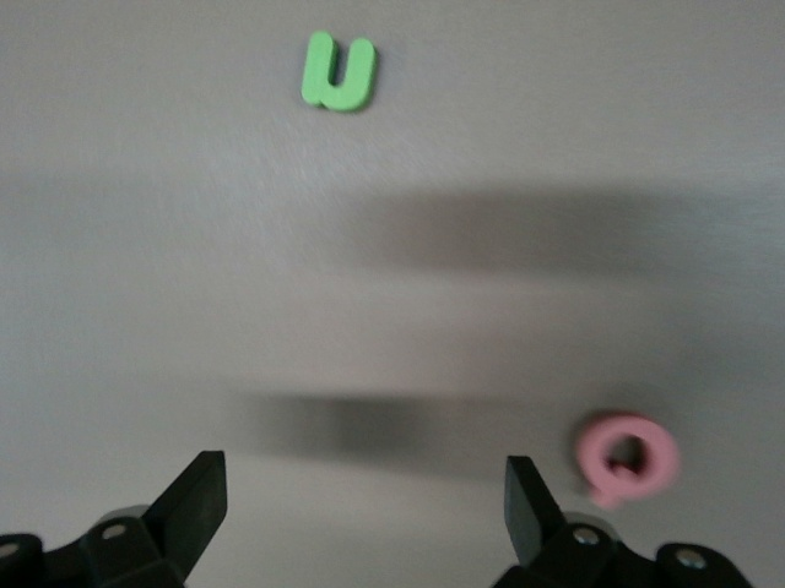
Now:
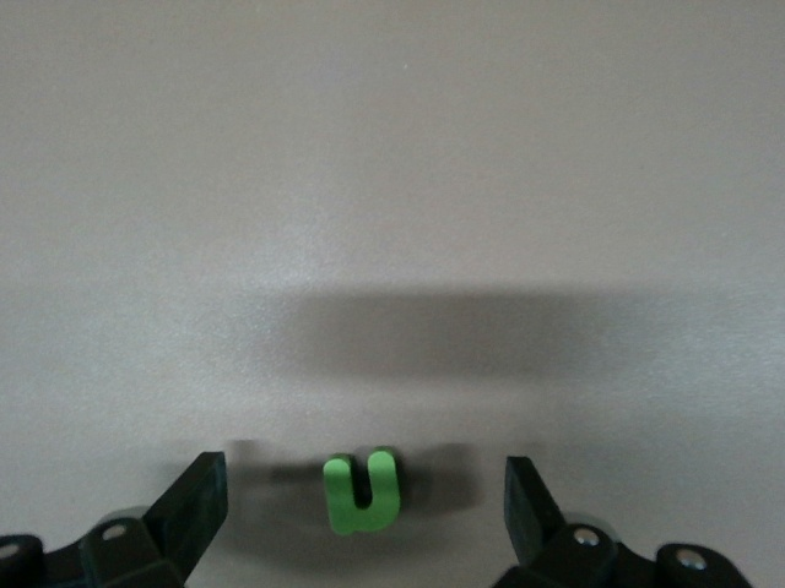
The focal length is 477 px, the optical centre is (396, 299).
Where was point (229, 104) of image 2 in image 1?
out of view
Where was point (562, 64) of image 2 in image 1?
out of view
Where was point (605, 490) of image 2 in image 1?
[589, 74]
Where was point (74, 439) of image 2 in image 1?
[93, 18]
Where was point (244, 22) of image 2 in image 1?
out of view
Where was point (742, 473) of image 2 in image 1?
[742, 58]
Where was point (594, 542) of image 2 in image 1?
on the gripper
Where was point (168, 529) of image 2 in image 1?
on the gripper
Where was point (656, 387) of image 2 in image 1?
out of view
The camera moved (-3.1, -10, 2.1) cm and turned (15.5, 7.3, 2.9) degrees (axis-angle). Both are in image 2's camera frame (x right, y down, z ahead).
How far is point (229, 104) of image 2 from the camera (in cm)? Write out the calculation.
In image 1: out of view, so can't triangulate
Depth ≈ 17.8 cm
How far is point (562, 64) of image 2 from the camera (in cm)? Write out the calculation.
In image 1: out of view, so can't triangulate
Depth ≈ 18.1 cm
